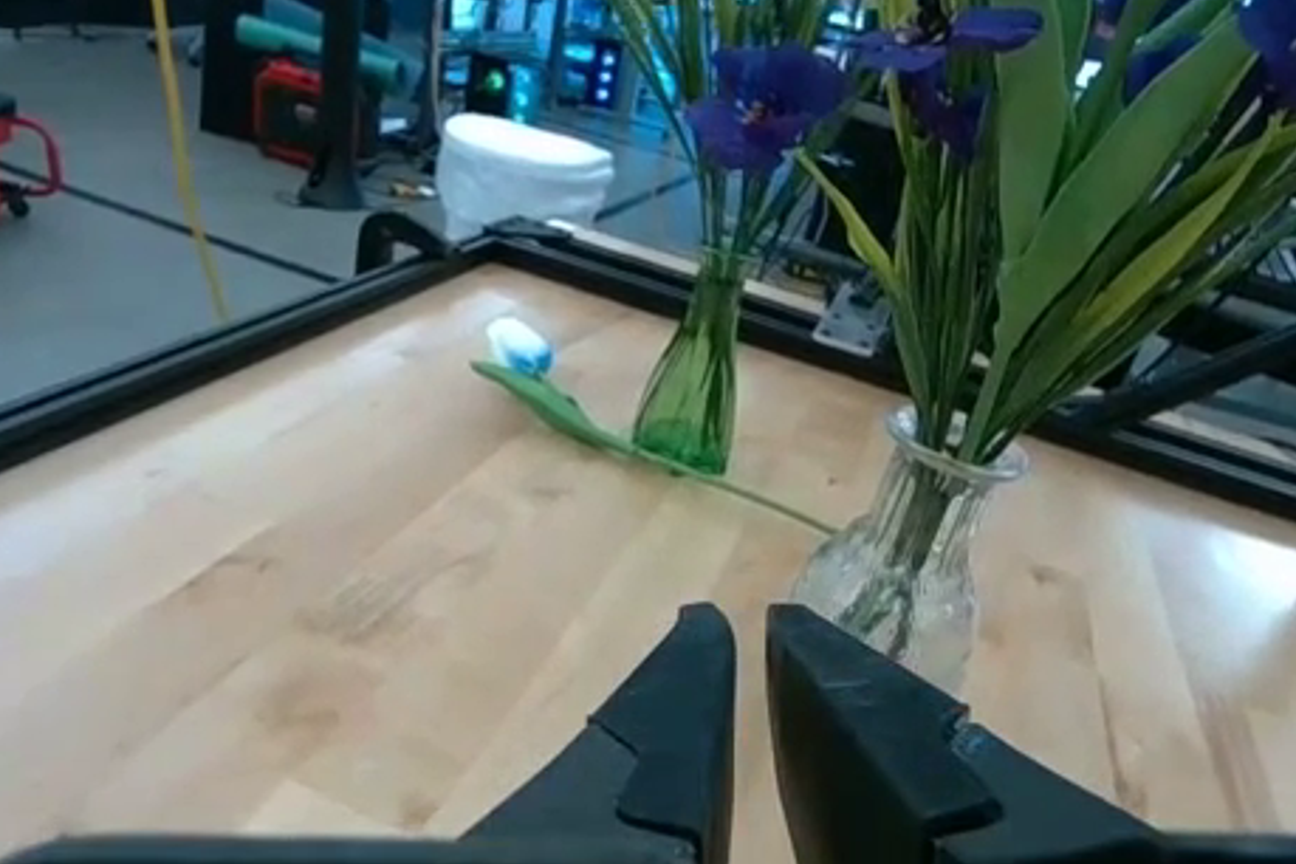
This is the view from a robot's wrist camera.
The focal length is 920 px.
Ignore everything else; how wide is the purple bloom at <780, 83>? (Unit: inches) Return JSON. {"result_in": 1.2}
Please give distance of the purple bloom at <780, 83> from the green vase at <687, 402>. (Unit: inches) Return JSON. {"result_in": 13.2}
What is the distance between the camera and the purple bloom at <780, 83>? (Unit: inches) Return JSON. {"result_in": 7.5}
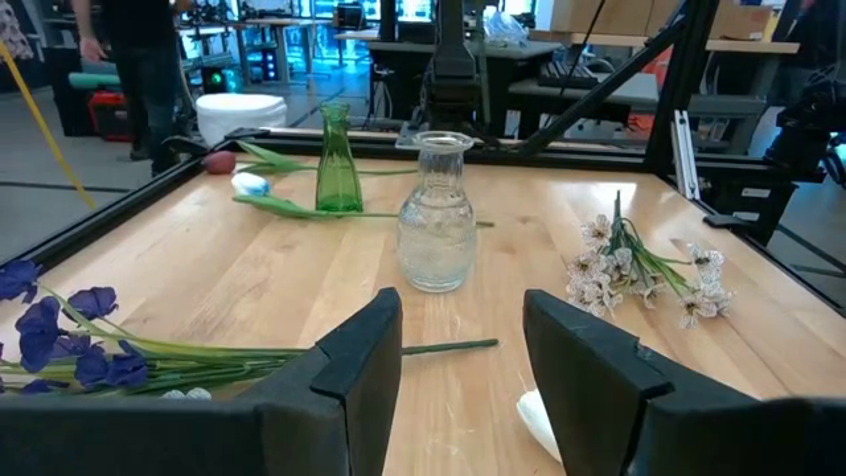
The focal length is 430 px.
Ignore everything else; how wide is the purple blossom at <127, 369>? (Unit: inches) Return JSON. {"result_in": 0.8}
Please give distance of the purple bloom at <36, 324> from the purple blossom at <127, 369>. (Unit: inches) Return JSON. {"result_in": 1.9}
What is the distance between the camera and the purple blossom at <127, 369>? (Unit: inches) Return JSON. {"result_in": 9.4}
